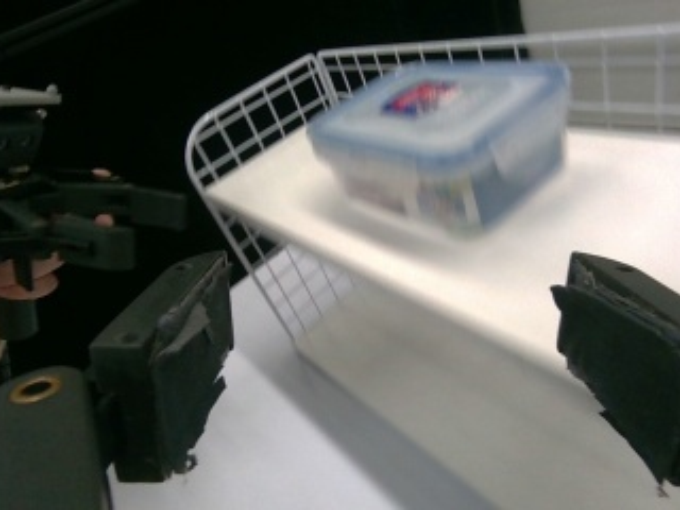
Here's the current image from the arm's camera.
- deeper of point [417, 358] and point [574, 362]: point [417, 358]
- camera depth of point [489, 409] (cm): 35.4
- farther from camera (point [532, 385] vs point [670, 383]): point [532, 385]
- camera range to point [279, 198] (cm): 35.9
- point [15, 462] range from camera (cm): 5.2
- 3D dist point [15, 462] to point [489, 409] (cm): 35.2
